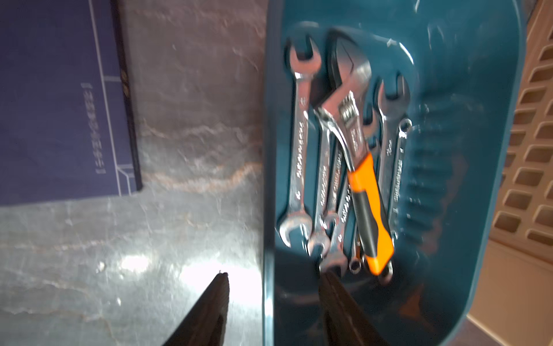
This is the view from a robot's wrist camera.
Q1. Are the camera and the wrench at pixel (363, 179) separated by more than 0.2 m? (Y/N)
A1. N

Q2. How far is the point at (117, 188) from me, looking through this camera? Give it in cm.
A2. Roughly 12.5 cm from the viewpoint.

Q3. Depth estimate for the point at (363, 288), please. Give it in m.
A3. 0.195 m, roughly.

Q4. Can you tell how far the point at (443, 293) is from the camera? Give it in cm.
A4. Close to 16.1 cm.

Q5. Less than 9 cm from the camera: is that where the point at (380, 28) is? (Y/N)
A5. N

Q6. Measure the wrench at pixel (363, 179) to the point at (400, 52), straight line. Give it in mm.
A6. Around 106 mm, point to point.

